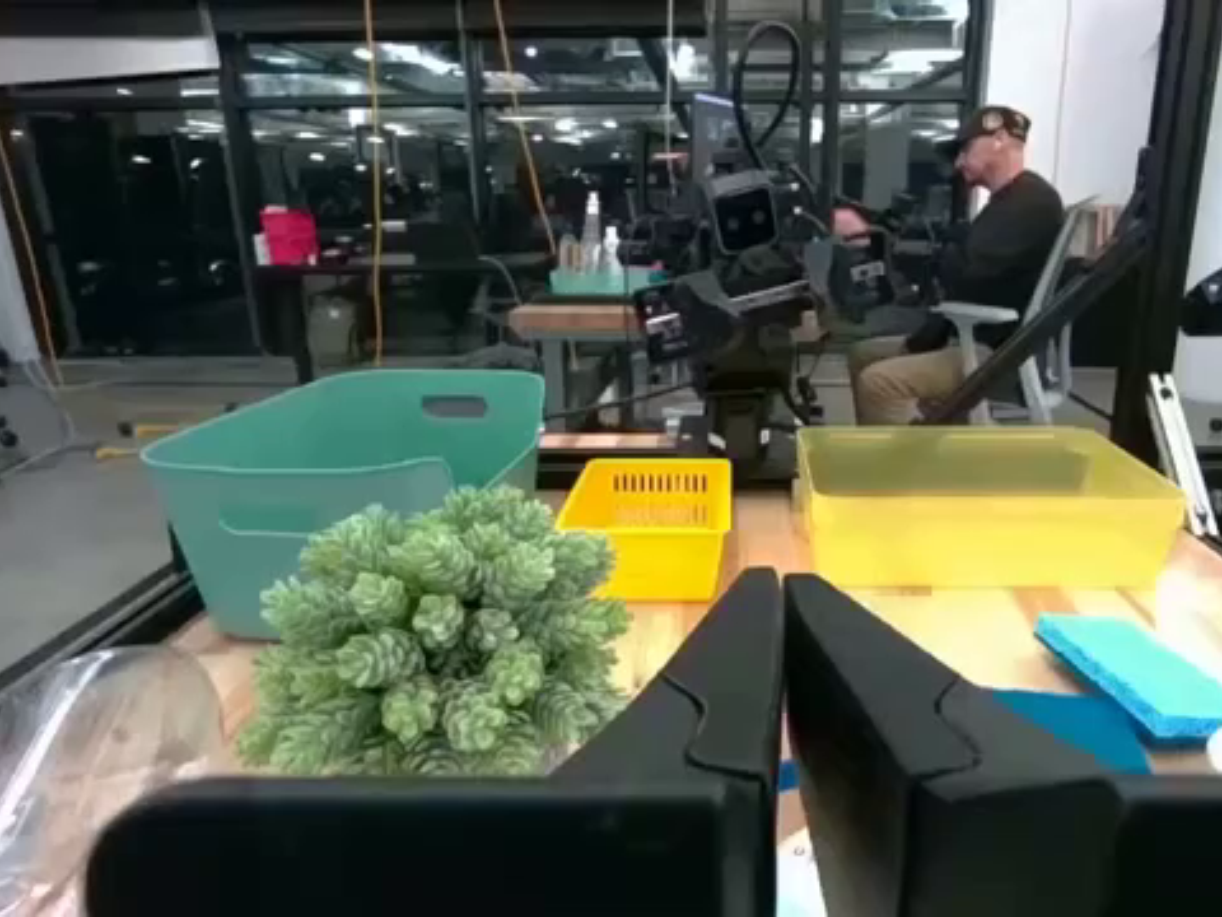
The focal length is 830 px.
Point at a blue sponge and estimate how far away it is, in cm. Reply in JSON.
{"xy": [1179, 704], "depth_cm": 40.7}
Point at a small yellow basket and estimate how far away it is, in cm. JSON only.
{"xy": [653, 500], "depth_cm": 67.6}
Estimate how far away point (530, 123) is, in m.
4.375
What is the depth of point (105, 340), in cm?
483.3
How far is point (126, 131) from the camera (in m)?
4.535
